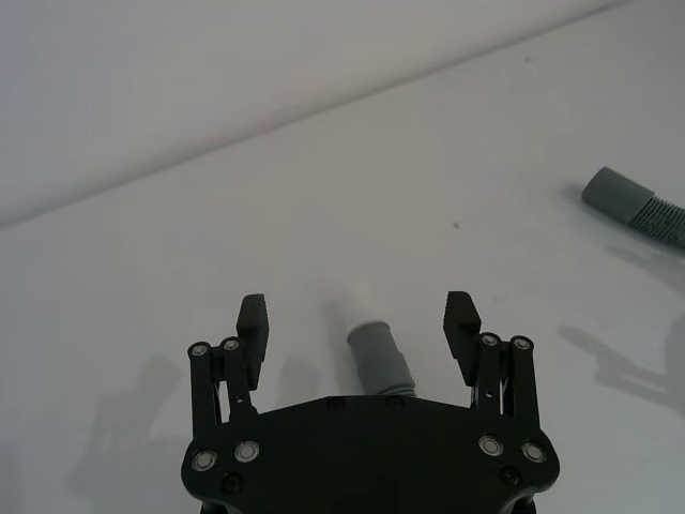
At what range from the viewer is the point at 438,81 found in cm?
42.1

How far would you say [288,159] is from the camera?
12.34 inches

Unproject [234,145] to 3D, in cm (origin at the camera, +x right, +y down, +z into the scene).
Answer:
(-8.0, -8.5, 31.4)

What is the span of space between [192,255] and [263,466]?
172 millimetres

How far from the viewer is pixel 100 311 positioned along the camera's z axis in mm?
217

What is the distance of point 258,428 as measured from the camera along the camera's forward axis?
107 millimetres

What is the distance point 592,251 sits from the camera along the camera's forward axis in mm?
306

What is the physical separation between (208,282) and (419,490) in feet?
0.584

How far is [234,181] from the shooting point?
0.953ft

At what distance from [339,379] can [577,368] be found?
0.460 ft

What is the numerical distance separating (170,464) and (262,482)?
0.109 metres

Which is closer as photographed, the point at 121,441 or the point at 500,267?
the point at 121,441

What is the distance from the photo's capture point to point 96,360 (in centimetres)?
20.2

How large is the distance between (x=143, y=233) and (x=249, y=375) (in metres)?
0.152

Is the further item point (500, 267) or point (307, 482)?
point (500, 267)

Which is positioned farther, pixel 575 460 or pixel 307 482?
pixel 575 460

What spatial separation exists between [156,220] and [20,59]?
0.101 meters

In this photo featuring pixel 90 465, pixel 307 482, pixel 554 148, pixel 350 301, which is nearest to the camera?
pixel 307 482

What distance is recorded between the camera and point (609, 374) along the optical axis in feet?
0.797

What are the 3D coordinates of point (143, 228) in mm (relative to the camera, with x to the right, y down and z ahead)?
(-119, -18, 253)

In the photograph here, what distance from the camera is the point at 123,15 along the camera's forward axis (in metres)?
0.217

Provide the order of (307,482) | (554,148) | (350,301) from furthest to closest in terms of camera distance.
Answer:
(554,148) > (350,301) > (307,482)

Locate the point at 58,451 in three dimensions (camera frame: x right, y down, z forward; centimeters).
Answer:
(-12.0, 8.1, 17.6)
